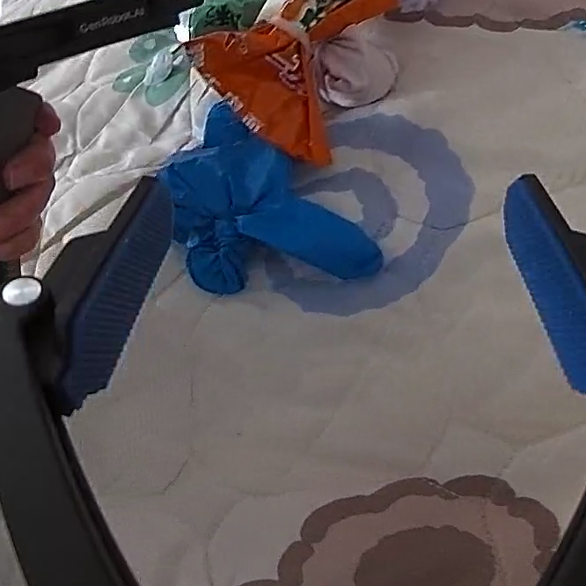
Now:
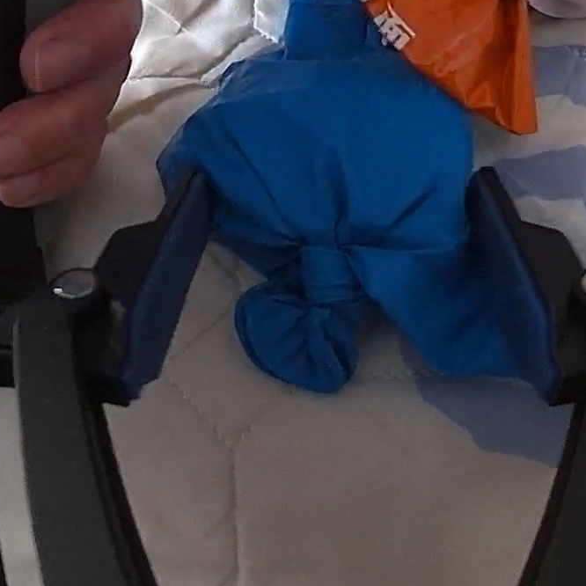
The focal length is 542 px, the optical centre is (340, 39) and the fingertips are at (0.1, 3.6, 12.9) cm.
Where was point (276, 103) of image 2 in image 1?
[201, 160]
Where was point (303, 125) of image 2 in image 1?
[213, 167]
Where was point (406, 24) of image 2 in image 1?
[258, 120]
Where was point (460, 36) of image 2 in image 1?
[286, 122]
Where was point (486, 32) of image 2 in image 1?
[298, 119]
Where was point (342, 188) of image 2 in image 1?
[230, 191]
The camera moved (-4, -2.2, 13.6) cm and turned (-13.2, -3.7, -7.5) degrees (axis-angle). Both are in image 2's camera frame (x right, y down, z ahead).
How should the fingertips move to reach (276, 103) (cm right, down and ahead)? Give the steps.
In image 1: (201, 160)
Lens distortion: too large to triangulate
Depth by eye ≈ 11.4 cm
Right of the camera = (x - centre x) · depth / focal length = (276 - 340) · 11.4 / 542 = -1.3 cm
Down from the camera = (y - centre y) · depth / focal length = (103 - 39) · 11.4 / 542 = 1.3 cm
Offset = (right, down, depth) - fingertips = (-1.3, 1.3, 11.4) - (0.1, 3.6, 12.9) = (-1.4, -2.3, -1.5) cm
If I closed now, would that point be between the fingertips? no
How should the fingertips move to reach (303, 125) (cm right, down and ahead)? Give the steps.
In image 1: (213, 167)
Lens distortion: too large to triangulate
Depth by eye ≈ 10.9 cm
Right of the camera = (x - centre x) · depth / focal length = (303 - 340) · 10.9 / 542 = -0.7 cm
Down from the camera = (y - centre y) · depth / focal length = (125 - 39) · 10.9 / 542 = 1.7 cm
Offset = (right, down, depth) - fingertips = (-0.7, 1.7, 10.9) - (0.1, 3.6, 12.9) = (-0.8, -1.9, -2.0) cm
If I closed now, would that point be between the fingertips? no
